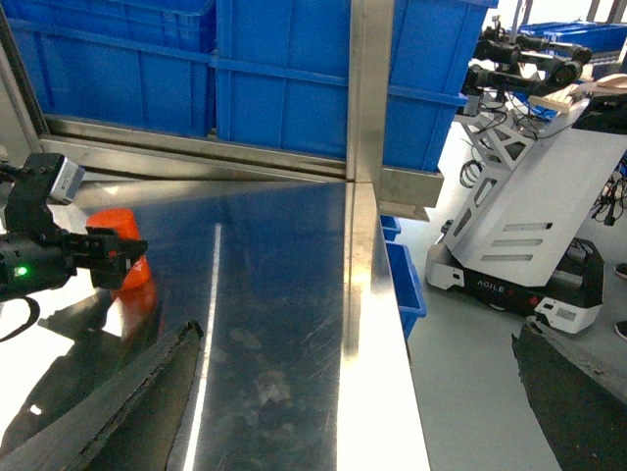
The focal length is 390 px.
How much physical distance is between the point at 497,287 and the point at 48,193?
5.113 feet

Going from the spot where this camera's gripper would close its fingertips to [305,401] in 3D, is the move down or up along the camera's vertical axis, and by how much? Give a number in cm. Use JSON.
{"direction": "down", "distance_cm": 10.6}

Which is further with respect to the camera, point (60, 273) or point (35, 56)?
point (35, 56)

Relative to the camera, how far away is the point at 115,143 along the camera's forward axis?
0.761 m

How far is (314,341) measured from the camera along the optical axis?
0.383 meters

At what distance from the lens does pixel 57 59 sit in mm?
765

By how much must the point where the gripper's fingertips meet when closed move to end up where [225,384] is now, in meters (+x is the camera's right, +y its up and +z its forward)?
(-0.090, -0.097, 0.236)

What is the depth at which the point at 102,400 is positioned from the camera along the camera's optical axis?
0.074m

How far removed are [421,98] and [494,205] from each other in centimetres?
79.3

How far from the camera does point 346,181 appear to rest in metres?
0.748

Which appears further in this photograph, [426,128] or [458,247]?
[458,247]

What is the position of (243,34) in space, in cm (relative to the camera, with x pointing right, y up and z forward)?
(-13.4, 36.8, 68.7)

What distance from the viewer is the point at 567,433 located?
82 millimetres

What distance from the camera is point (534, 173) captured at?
125.5 centimetres

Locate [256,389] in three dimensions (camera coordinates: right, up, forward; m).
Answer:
(-0.054, -0.123, 0.333)

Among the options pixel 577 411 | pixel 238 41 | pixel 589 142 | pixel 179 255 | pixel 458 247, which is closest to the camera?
pixel 577 411

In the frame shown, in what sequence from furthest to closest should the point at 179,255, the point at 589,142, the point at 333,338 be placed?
the point at 589,142, the point at 179,255, the point at 333,338

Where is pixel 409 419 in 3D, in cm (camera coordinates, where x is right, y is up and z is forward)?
(7.0, -13.7, 30.7)

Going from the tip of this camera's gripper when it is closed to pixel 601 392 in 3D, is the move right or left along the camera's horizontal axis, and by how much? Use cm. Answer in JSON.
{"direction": "right", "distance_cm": 4.2}

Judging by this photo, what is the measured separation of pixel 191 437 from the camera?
0.967ft

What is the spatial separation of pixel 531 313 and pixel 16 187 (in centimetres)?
168.0

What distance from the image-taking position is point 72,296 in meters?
0.439

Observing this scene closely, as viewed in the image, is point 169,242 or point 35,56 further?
point 35,56

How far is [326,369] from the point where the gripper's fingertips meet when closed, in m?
0.266

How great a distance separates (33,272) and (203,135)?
56.7cm

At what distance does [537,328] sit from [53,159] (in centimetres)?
41.5

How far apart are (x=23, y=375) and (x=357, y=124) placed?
1.855ft
